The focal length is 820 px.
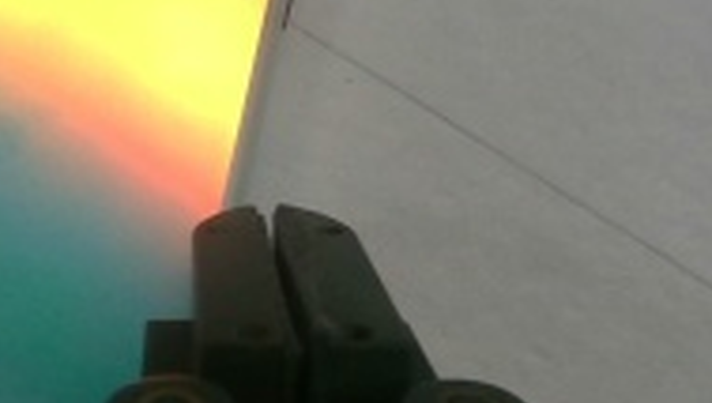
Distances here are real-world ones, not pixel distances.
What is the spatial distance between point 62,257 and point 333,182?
0.044 metres

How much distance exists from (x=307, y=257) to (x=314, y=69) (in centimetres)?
4.9

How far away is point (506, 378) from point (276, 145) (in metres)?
0.048

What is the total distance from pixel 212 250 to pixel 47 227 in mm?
29

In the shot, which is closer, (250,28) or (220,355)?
(220,355)

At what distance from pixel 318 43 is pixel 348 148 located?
0.018m

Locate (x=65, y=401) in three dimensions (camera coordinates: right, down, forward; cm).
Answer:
(-3.6, 2.5, 9.8)

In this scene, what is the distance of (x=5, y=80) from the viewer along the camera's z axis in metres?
0.123

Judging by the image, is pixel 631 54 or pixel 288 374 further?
pixel 631 54

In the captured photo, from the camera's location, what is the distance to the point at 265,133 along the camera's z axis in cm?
12.8

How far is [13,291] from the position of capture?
0.101 m

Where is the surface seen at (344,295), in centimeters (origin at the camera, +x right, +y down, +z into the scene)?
(-0.1, 0.9, 8.3)

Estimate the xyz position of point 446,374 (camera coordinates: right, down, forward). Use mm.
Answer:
(13, 25, 124)

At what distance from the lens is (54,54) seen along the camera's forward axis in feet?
0.408

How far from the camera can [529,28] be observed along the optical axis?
5.29 inches

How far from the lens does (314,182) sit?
12.7 cm

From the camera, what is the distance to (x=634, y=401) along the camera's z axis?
4.94 inches

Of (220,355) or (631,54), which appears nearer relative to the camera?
(220,355)

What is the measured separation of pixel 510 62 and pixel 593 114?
0.014 m

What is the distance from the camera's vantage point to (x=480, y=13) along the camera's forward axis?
134mm

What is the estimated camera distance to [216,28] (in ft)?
0.420
